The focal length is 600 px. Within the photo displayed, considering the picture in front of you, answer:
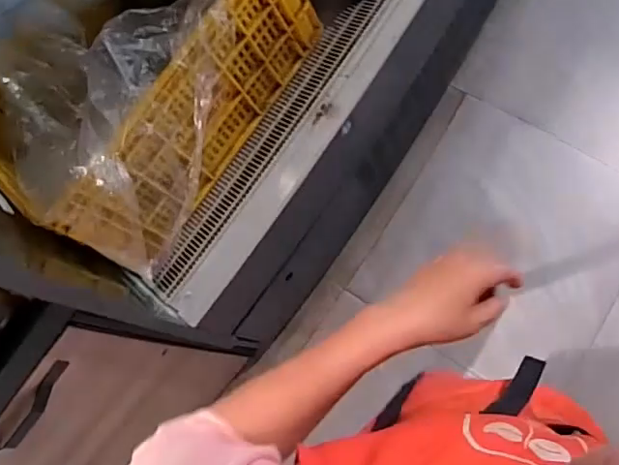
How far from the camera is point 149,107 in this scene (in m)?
0.829

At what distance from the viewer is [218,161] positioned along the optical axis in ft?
3.599

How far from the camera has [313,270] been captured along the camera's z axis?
1435 mm

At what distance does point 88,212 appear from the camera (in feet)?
2.832

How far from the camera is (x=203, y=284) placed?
1047 mm

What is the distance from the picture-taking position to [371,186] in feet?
4.783

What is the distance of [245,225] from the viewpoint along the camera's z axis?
1050 millimetres

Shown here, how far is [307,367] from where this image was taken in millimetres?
462

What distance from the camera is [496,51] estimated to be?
5.270 feet
